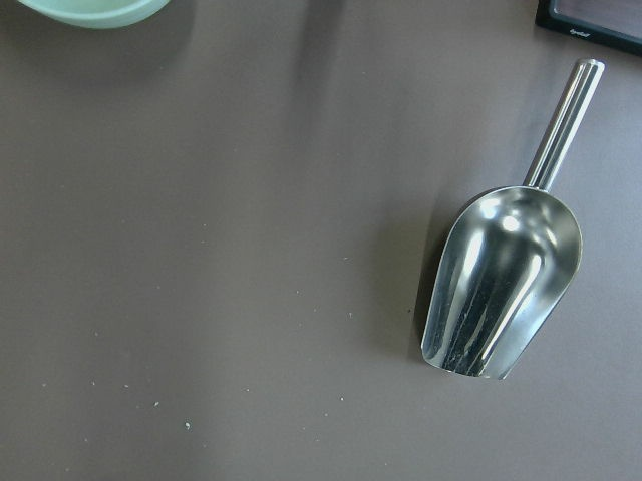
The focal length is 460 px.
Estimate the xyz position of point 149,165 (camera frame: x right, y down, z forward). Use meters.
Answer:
(-0.122, -0.052, 0.329)

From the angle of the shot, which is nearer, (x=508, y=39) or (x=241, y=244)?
(x=241, y=244)

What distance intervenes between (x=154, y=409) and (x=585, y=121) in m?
0.397

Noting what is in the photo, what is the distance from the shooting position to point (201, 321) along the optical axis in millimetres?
334

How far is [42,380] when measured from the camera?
32.1 centimetres

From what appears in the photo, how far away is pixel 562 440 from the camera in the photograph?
14.65 inches

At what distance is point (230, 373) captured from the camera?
33.8 centimetres

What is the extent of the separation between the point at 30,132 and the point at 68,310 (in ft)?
0.411

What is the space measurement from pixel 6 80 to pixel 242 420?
0.289 metres

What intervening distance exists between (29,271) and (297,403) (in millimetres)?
210

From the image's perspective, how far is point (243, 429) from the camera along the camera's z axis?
339 millimetres

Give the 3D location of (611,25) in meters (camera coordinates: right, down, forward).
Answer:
(0.230, -0.170, 0.366)

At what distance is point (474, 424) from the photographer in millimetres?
362

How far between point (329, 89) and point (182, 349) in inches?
8.59

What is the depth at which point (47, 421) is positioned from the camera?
0.322 metres

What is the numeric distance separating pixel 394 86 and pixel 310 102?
0.066 m

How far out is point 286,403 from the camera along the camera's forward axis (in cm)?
34.3

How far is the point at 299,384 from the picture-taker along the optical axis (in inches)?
13.55

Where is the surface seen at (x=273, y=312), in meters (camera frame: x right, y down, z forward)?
(-0.036, 0.054, 0.341)

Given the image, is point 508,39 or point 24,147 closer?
point 24,147

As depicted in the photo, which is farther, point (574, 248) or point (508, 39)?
point (508, 39)
